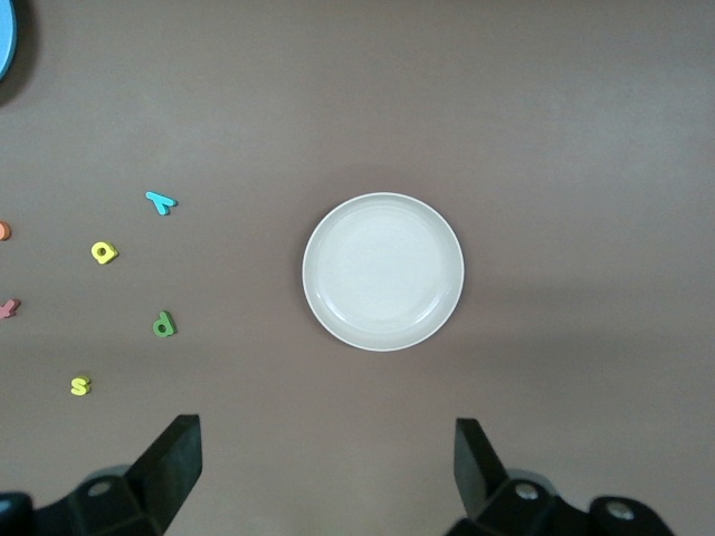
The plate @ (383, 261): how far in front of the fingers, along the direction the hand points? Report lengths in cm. 39.0 cm
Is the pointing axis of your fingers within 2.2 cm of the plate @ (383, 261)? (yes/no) no
